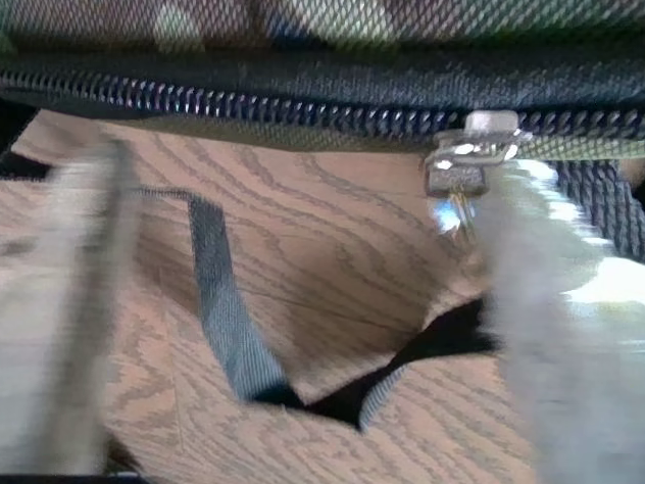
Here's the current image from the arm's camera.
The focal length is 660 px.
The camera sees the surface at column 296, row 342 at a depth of 32 cm.
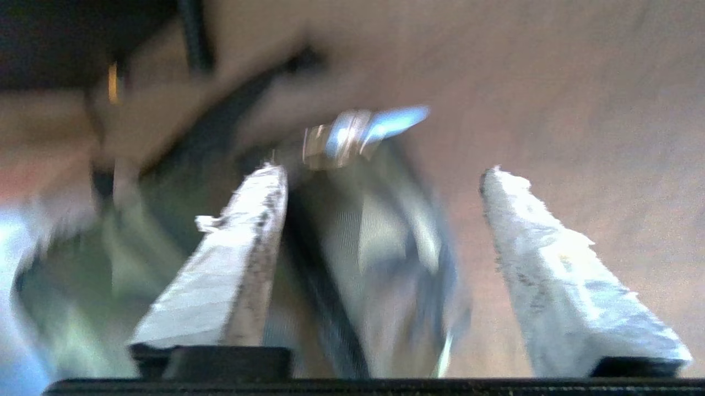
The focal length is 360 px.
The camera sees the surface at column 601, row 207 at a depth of 23 cm.
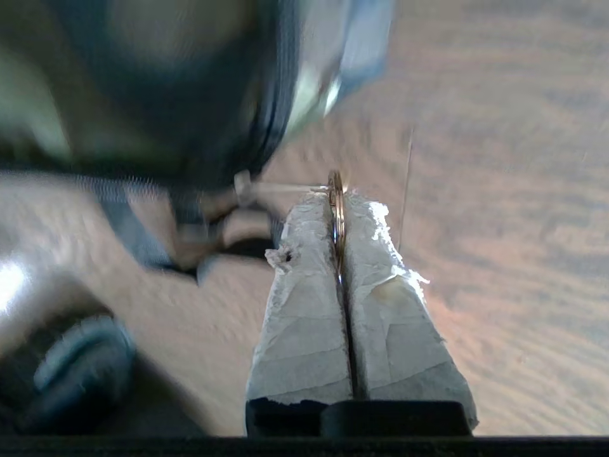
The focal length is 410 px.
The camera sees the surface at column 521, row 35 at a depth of 22 cm.
